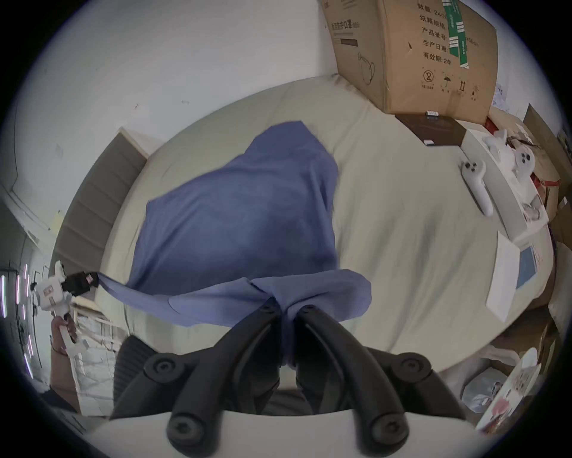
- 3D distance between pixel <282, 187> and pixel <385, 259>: 0.231 metres
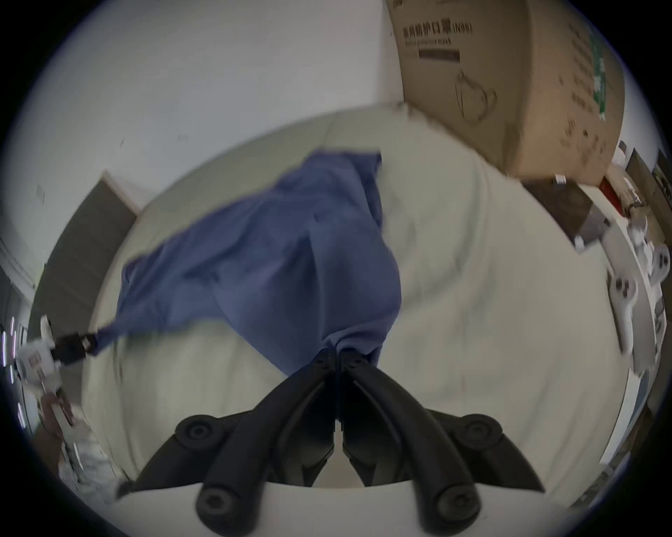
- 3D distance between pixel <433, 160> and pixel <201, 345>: 0.437 metres
